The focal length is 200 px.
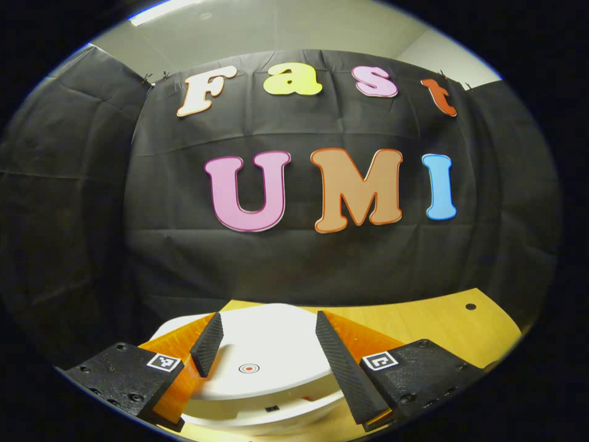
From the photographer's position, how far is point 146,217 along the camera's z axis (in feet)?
2.077

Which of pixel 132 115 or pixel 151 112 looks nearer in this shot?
pixel 132 115

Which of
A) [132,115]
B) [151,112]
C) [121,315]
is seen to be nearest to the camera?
[121,315]

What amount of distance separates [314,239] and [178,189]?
54.4 cm

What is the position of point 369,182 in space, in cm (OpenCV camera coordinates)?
(24.9, -14.1, 59.5)

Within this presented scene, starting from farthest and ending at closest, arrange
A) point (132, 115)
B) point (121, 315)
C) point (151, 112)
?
point (151, 112), point (132, 115), point (121, 315)

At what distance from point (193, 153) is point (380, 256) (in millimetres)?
816

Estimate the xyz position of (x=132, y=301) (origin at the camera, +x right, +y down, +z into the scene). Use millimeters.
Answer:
(-719, 424, 578)

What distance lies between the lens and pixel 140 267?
0.655 m

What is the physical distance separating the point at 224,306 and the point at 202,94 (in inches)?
41.79

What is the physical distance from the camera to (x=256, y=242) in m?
0.647

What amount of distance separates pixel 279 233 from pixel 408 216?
0.474 meters

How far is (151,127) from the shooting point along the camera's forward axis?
0.615 metres

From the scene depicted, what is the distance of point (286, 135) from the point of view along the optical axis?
0.589 m

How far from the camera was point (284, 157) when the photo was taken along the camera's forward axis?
0.594 m

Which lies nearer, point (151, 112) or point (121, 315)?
point (121, 315)

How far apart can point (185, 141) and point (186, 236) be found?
0.433 meters

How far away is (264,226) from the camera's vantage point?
2.084 feet

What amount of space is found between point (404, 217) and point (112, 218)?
1125 mm

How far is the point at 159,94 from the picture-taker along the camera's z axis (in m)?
0.608

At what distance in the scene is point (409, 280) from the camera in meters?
0.652

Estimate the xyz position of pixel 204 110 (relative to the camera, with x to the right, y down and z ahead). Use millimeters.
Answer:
(-350, -522, 611)
